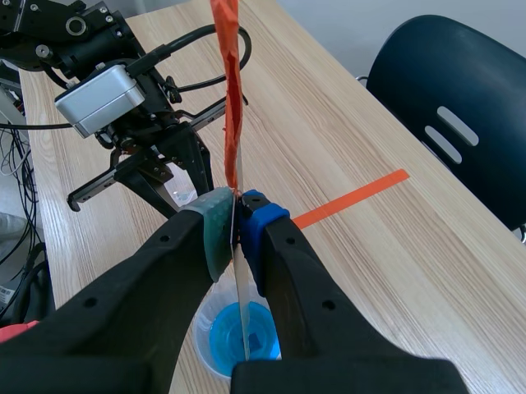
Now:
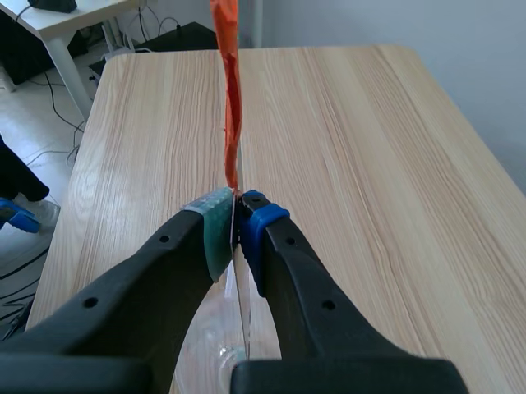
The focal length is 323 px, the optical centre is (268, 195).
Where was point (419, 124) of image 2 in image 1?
[272, 40]
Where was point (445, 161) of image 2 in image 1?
[292, 59]
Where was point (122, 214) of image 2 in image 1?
[80, 152]
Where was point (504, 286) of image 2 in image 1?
[333, 119]
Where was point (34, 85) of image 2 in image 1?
out of view
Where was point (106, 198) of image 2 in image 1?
[64, 146]
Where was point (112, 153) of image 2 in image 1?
[54, 118]
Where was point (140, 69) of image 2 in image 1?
hidden
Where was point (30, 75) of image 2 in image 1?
out of view
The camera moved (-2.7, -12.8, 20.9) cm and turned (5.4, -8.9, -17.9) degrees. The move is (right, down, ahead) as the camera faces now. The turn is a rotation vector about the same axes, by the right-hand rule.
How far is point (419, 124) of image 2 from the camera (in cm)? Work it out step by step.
In image 1: (272, 40)
Lens distortion: small
With the camera's turn undone = (272, 40) rotated by (-5.4, 8.9, 17.9) degrees = (363, 88)
Shift in x = 363 - 419 = -56 px
Pixels from centre = 363 - 268 = 95 px
Depth = (focal length * move right - pixels from centre * move ahead) / shift = (323 * (-2.7) - 95 * 20.9) / (-56) = (-872.1 - 1985.5) / (-56) = -2857.6 / (-56) = 51.0 cm
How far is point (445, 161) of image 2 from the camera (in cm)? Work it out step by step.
In image 1: (292, 59)
Lens distortion: small
With the camera's turn undone = (292, 59) rotated by (-5.4, 8.9, 17.9) degrees = (377, 111)
Shift in x = 377 - 445 = -68 px
Pixels from centre = 377 - 268 = 109 px
Depth = (focal length * move right - pixels from centre * move ahead) / shift = (323 * (-2.7) - 109 * 20.9) / (-68) = (-872.1 - 2278.1) / (-68) = -3150.2 / (-68) = 46.3 cm
